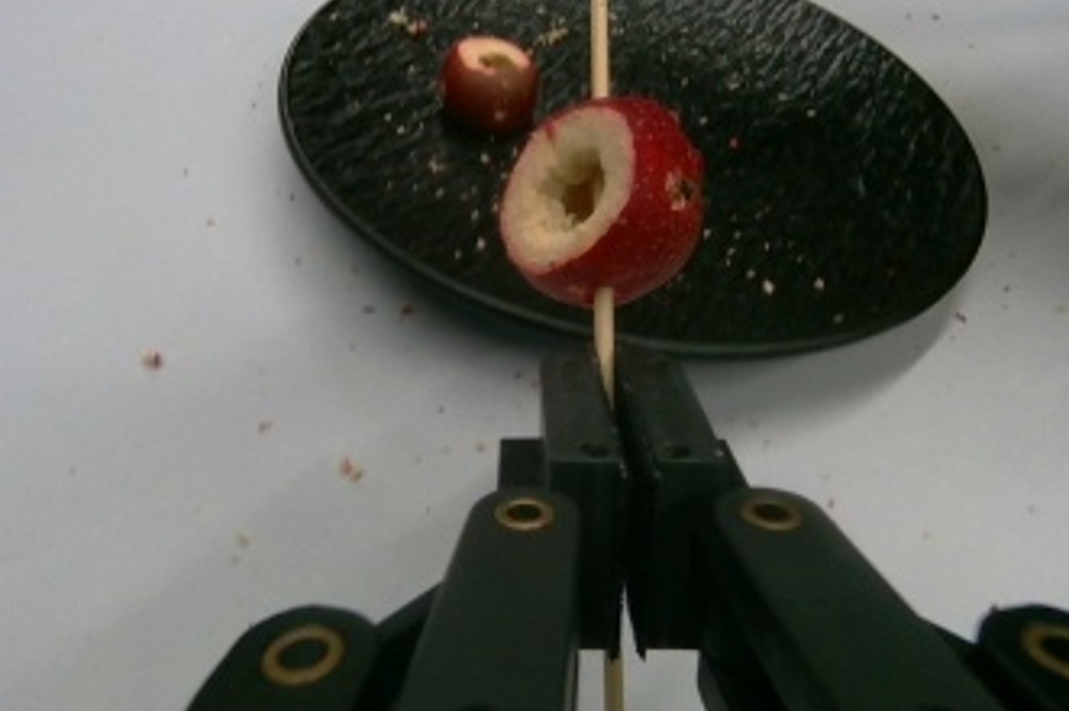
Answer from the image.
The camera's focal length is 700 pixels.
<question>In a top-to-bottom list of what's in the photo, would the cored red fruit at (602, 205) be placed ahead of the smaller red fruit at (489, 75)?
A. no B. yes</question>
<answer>A. no</answer>
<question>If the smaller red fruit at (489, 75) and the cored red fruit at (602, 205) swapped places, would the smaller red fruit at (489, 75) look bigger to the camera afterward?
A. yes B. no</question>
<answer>A. yes</answer>
